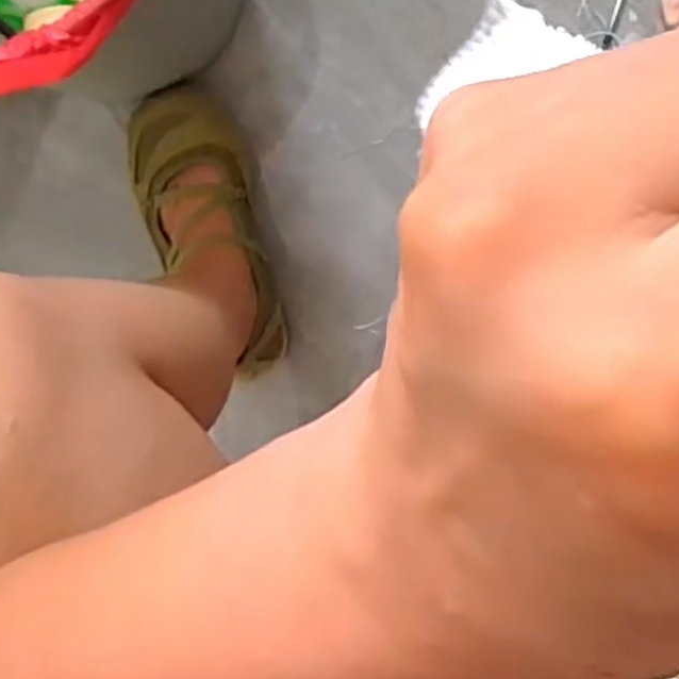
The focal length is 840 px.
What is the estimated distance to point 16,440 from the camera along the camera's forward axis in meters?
0.276

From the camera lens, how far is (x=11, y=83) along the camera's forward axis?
0.436 metres

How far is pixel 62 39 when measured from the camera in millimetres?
432

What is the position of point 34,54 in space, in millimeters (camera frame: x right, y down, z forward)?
(-160, -152, 434)

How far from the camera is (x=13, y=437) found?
0.904ft

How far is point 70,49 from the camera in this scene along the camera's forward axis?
17.14 inches

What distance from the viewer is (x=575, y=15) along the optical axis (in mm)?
648

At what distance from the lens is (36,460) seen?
0.280m

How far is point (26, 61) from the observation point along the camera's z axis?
43.6 centimetres

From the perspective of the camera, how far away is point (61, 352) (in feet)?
0.996

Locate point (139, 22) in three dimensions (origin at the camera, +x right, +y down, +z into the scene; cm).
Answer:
(-16.4, -26.3, 66.7)
